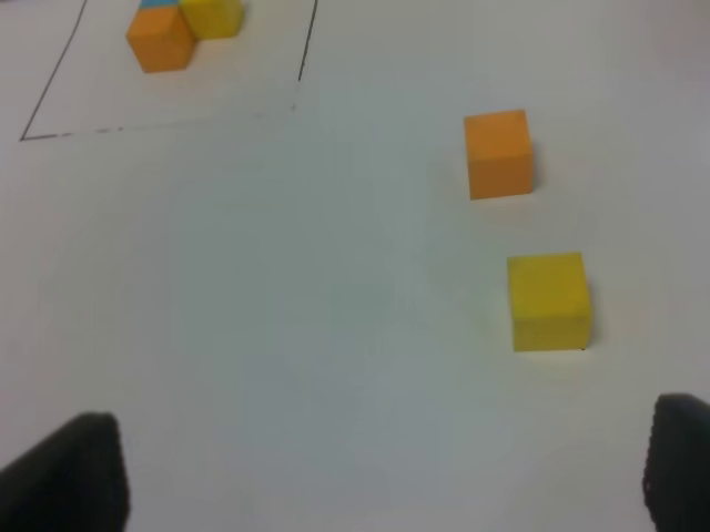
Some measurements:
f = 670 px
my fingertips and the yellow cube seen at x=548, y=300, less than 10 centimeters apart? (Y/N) N.
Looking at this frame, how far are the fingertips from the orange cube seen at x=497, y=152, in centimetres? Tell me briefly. Looks like 33.9 centimeters.
